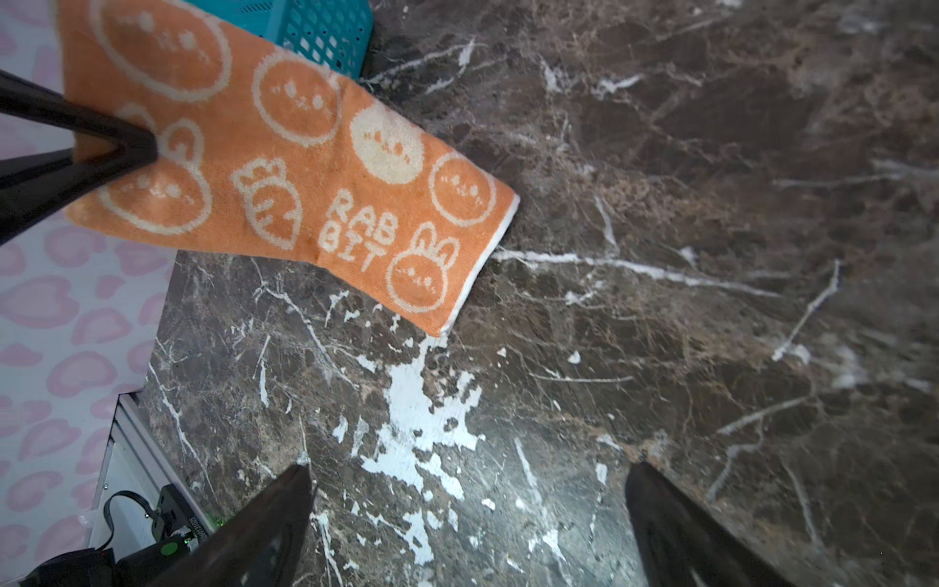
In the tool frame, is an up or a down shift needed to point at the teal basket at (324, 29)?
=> In gripper coordinates, pointing straight at the teal basket at (324, 29) requires the gripper to move up.
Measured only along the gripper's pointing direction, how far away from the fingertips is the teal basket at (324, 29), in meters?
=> 0.288 meters.
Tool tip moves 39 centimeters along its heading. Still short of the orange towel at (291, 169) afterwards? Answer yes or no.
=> no
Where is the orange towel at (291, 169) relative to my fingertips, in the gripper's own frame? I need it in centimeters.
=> Shift 10.9 centimeters left, 6.0 centimeters up and 15.9 centimeters forward.
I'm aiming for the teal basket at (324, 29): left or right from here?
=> I'm going with left.
